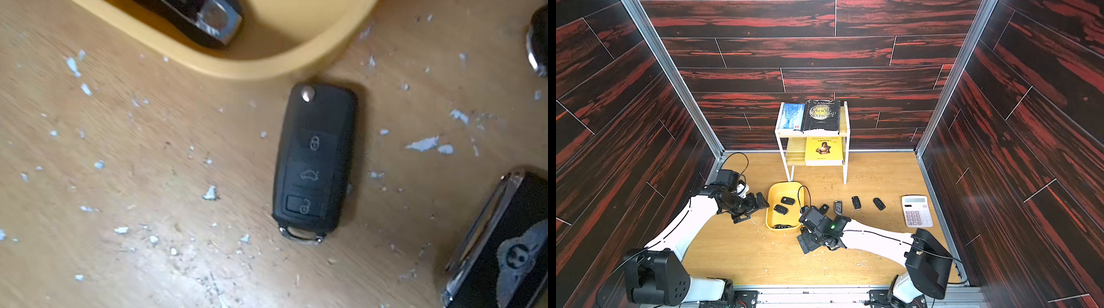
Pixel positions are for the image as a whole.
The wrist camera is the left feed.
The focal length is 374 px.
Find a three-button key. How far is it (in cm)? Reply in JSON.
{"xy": [314, 163], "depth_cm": 16.9}
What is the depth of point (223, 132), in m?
0.195
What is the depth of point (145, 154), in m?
0.202
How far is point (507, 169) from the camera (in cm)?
17.0
